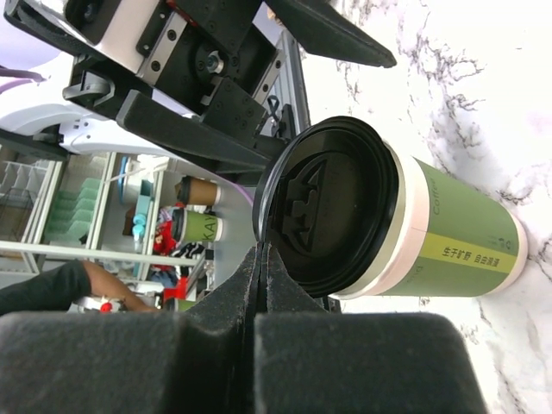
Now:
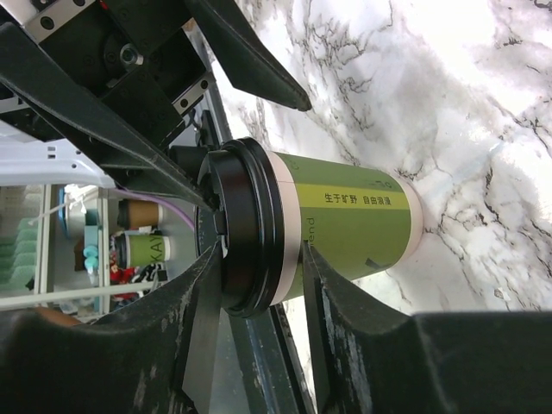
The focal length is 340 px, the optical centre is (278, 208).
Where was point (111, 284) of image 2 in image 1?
[153, 253]
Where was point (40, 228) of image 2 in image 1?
[100, 191]
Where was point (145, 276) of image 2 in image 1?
[184, 252]
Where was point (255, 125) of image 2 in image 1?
hidden
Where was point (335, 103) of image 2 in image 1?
[438, 117]
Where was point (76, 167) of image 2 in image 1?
hidden
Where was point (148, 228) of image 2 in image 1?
[203, 207]
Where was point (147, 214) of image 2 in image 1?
[205, 193]
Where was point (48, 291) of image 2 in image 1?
[97, 248]
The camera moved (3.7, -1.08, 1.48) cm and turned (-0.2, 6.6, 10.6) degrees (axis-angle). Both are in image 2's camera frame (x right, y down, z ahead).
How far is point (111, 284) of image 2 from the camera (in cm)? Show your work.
In image 1: (153, 253)
Lens distortion: small
With the camera's turn undone = (153, 253) rotated by (0.2, -6.6, -10.6) degrees = (118, 281)
Disparity in x = 118 - 111 = 7 px, too small to triangulate
Depth ≈ 203.5 cm
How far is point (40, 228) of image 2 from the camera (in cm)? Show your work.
In image 1: (100, 191)
Lens distortion: small
With the camera's turn undone = (100, 191) rotated by (0.2, -6.6, -10.6) degrees = (47, 228)
Disparity in x = 47 - 40 = 7 px, too small to triangulate
Depth ≈ 200.8 cm
